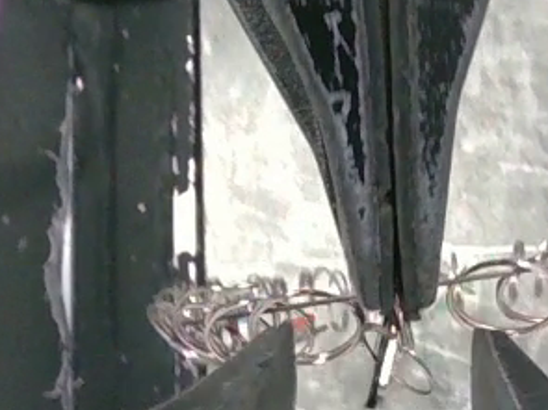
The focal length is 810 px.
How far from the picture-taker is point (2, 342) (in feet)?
1.38

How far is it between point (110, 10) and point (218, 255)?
14.0cm

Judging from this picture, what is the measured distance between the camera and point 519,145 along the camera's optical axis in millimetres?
395

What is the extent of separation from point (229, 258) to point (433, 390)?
0.12 meters

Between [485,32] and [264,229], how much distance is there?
0.497 ft

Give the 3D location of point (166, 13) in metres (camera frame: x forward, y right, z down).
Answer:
(0.436, -0.053, -0.098)

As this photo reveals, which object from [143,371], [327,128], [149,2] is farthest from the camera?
[149,2]

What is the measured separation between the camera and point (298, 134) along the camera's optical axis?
0.42 m

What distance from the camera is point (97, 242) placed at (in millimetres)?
422

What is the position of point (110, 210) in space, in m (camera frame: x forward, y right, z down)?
(0.424, -0.079, 0.003)

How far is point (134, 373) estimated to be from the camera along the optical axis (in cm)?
40.9

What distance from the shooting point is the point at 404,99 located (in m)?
0.11

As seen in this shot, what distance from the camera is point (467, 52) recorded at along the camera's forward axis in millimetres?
104

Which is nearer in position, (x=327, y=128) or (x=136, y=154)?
(x=327, y=128)

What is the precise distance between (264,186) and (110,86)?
9.5 cm

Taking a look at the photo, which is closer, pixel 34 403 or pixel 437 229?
pixel 437 229

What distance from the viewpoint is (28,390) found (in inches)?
16.31

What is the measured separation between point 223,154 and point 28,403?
154mm

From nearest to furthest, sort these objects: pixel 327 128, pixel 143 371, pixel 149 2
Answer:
pixel 327 128 → pixel 143 371 → pixel 149 2

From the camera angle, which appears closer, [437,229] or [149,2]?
[437,229]

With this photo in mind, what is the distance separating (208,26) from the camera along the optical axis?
0.43 meters

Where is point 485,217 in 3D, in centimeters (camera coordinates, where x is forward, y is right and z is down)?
(39.2, 10.6, 0.6)
